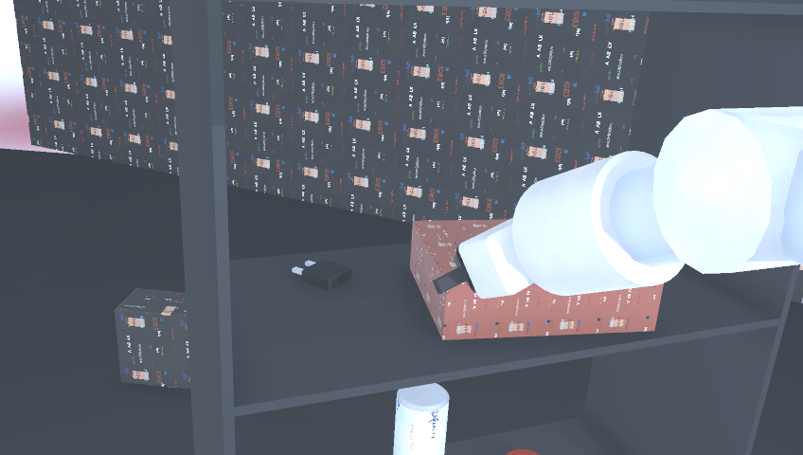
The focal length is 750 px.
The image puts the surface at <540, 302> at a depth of 69.5 cm.
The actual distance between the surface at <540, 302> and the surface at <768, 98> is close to 32.4 cm.
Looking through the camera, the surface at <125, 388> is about 222.2 cm away.
